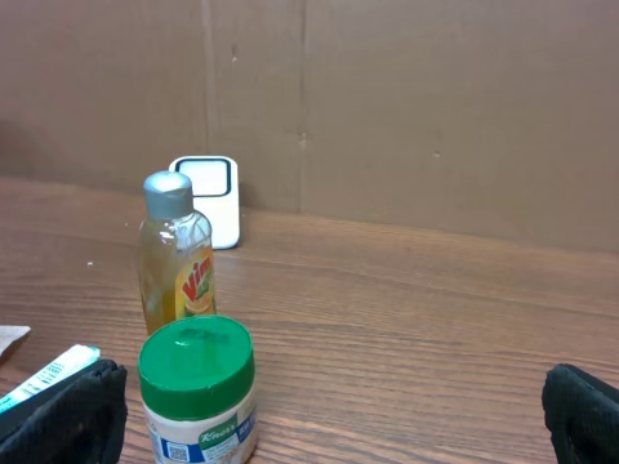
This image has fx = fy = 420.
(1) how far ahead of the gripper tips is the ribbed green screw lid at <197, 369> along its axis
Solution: Close to 109 mm.
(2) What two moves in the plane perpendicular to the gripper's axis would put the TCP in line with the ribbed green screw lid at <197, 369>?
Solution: Move the gripper 83 mm left and 98 mm down.
